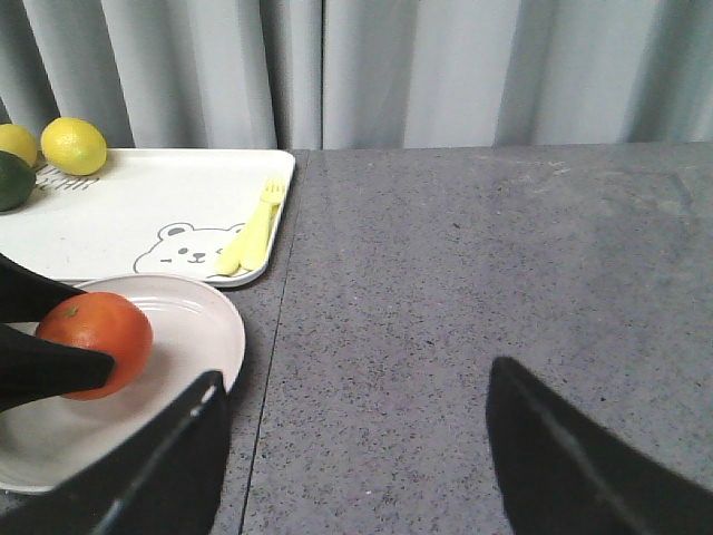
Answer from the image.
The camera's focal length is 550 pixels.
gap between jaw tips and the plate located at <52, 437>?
about 13.2 inches
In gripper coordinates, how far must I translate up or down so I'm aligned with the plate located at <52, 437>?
6.8 inches down
